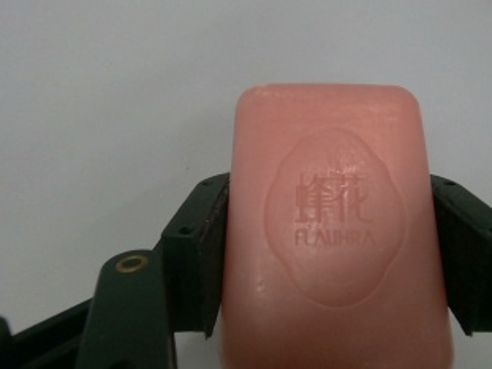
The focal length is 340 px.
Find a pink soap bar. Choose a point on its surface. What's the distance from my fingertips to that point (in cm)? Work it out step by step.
Where the fingertips would meet: at (317, 202), depth ≈ 11.4 cm
Pink soap bar: at (336, 300), depth ≈ 6.7 cm
Forward = object depth - fingertip depth = 6.7 - 11.4 = -4.7 cm
Right of the fingertips ≈ 0.0 cm
Down from the fingertips ≈ 1.6 cm
Straight-line distance = √(forward² + right² + down²) = √((-4.7)² + 0.0² + 1.6²) = 5.0 cm
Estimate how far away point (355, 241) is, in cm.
6.9
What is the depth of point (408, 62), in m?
0.152
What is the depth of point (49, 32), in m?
0.150
